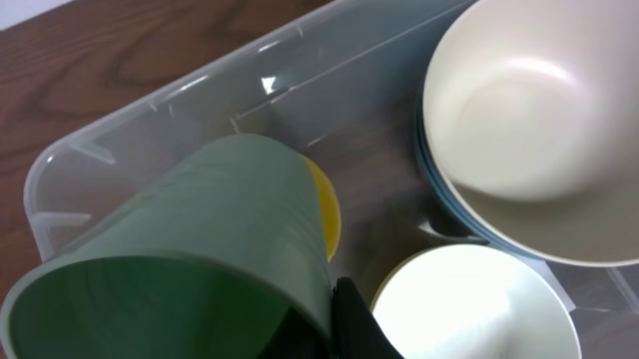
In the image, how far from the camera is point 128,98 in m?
0.307

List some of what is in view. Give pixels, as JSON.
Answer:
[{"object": "green cup", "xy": [200, 260]}]

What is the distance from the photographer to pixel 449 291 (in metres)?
0.252

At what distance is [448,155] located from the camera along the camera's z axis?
9.63 inches

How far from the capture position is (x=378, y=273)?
26.1 centimetres

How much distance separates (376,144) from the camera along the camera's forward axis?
0.280 meters

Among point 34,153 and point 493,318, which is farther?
point 34,153

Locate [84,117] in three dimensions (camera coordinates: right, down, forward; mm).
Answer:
(-227, -60, 307)

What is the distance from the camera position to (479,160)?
243mm

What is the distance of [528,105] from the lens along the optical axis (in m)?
0.232

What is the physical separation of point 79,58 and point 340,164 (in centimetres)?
28.1

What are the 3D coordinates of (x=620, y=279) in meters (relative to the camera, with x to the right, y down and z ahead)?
(0.230, 0.077, 0.247)

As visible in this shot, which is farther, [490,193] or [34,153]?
[34,153]

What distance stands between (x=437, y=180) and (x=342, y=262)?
11.3 centimetres

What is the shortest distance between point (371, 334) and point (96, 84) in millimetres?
360

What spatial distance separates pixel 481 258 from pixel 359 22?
166 mm

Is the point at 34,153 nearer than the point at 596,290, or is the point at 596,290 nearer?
the point at 596,290

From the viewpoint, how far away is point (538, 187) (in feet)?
0.769
